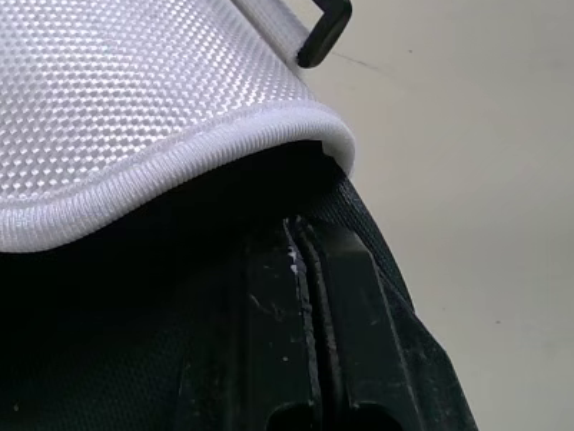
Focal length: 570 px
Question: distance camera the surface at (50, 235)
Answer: Estimated at 7.2 cm.

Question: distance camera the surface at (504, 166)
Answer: Estimated at 15.4 cm.

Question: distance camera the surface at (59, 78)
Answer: Estimated at 8.1 cm.

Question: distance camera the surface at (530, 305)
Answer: Estimated at 12.7 cm.

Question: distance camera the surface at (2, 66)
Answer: Estimated at 8.1 cm.

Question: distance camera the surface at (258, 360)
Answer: Estimated at 6.1 cm.

